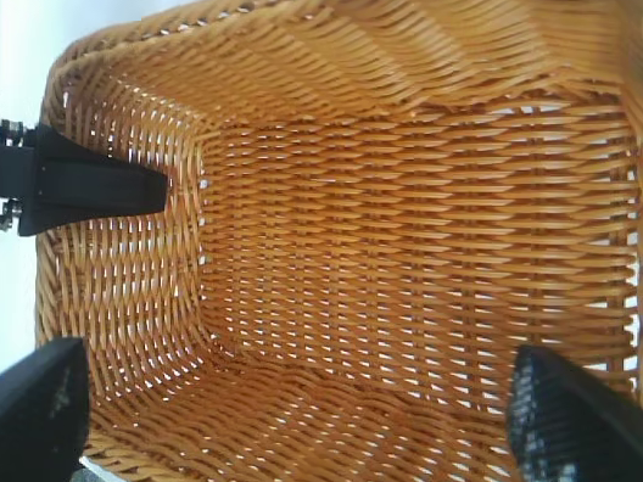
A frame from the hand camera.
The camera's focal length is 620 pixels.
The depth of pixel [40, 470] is 101 millimeters.
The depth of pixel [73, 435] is 113 millimeters.
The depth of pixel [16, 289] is 642 millimeters.
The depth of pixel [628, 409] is 96 millimeters.
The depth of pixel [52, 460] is 105 millimeters.
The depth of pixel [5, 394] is 92 millimeters.
